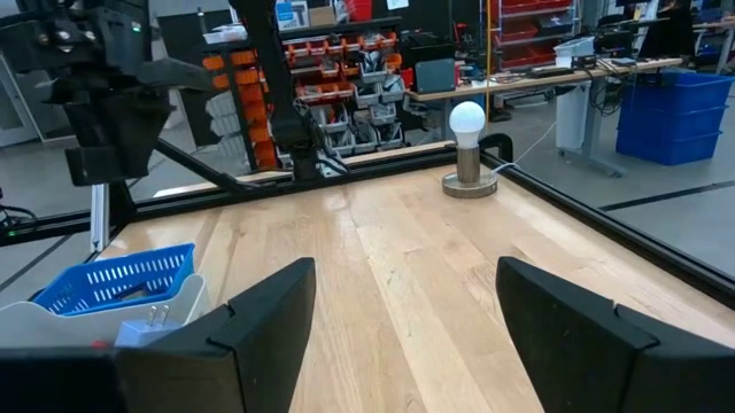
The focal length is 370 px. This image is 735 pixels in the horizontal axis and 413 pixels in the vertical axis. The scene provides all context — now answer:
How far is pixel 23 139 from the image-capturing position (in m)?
5.228

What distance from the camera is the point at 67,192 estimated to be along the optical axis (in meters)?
3.466

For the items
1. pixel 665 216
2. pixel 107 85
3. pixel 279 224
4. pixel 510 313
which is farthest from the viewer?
pixel 665 216

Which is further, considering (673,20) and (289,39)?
(673,20)

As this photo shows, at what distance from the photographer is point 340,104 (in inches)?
92.67

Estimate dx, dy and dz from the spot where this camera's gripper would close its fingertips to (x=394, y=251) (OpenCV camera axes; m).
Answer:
(0.024, 0.042, 0.402)

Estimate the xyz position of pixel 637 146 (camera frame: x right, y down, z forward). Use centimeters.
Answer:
(218.4, -50.0, 298.2)

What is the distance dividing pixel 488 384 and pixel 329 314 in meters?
0.179

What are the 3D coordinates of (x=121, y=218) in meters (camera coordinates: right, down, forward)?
(-0.480, 0.021, 0.712)

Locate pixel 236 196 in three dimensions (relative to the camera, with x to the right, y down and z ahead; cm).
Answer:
(-27.0, -2.2, 75.0)

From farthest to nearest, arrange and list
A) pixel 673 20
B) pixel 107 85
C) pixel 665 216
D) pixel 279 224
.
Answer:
1. pixel 673 20
2. pixel 665 216
3. pixel 279 224
4. pixel 107 85

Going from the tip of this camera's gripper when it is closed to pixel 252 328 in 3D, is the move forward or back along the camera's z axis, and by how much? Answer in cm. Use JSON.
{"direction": "back", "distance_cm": 4.5}

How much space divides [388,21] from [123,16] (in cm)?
210.5

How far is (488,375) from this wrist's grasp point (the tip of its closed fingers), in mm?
251

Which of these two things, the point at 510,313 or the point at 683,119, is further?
the point at 683,119

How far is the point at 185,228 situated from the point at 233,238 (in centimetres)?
12.4

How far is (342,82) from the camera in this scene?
2.303m

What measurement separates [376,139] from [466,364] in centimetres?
217.5

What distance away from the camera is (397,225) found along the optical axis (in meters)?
0.581

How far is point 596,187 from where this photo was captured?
8.497ft

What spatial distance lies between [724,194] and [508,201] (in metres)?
2.577

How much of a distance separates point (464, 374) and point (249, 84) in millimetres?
2514

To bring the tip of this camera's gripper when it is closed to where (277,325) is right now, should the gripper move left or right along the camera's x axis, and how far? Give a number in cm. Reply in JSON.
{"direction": "left", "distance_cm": 2.9}

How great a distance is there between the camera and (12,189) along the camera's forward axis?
3.722m

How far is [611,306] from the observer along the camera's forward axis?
0.072m

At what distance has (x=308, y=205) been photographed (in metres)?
0.700

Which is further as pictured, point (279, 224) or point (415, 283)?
point (279, 224)
